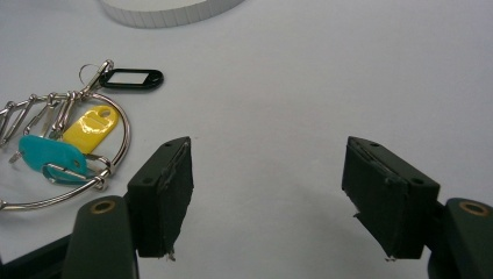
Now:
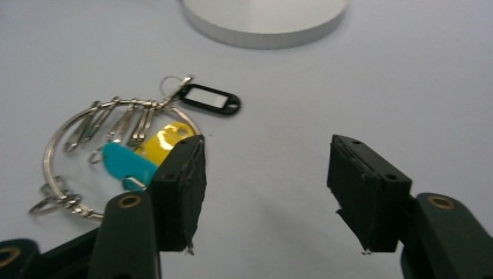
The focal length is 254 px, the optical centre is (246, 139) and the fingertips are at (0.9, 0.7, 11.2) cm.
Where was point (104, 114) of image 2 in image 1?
[20, 114]
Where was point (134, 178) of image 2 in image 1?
[54, 164]
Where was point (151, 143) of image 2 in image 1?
[72, 130]
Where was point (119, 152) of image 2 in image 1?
[37, 143]
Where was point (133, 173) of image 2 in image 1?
[53, 160]
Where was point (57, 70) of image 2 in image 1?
out of view
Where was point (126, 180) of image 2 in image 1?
[46, 167]
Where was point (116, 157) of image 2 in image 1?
[34, 148]
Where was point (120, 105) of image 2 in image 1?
[37, 102]
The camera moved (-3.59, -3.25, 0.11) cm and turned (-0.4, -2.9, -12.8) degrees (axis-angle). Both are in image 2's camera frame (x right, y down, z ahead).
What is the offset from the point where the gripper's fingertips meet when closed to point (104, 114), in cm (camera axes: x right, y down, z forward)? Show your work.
Same point in image 1: (20, 114)
Lens distortion: small
Corrected for the turn = (20, 114) rotated by (0.4, 2.9, 12.8) degrees = (52, 67)
Disparity in x = 52 − 104 = -52 px
Pixels from centre = 52 − 246 = -194 px
Depth = (focal length × move right − pixels from centre × move ahead) ÷ disparity = (254 × (-3.59) − (-194) × 0.11) ÷ (-52) = (-911.86 − (-21.34)) ÷ (-52) = -890.52 ÷ (-52) = 17.1 cm
Right of the camera = (x − centre x) × depth ÷ focal length = (104 − 246) × 17.1 ÷ 254 = -9.6 cm
Down from the camera = (y − centre y) × depth ÷ focal length = (114 − 139) × 17.1 ÷ 254 = -1.7 cm
Offset = (right, down, depth) − fingertips = (-9.6, -1.7, 17.1) − (0.9, 0.7, 11.2) = (-10.5, -2.4, 5.9) cm
Between the fingers? no
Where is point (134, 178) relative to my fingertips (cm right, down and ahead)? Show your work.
Same point in image 1: (54, 164)
Lens distortion: small
Corrected for the turn = (54, 164) rotated by (0.4, 2.9, 12.8) degrees = (73, 121)
Disparity in x = 73 − 134 = -61 px
Pixels from centre = 73 − 246 = -173 px
Depth = (focal length × move right − pixels from centre × move ahead) ÷ disparity = (254 × (-3.59) − (-173) × 0.11) ÷ (-61) = (-911.86 − (-19.03)) ÷ (-61) = -892.83 ÷ (-61) = 14.6 cm
Right of the camera = (x − centre x) × depth ÷ focal length = (134 − 246) × 14.6 ÷ 254 = -6.4 cm
Down from the camera = (y − centre y) × depth ÷ focal length = (178 − 139) × 14.6 ÷ 254 = 2.2 cm
Offset = (right, down, depth) − fingertips = (-6.4, 2.2, 14.6) − (0.9, 0.7, 11.2) = (-7.3, 1.5, 3.4) cm
Between the fingers? no
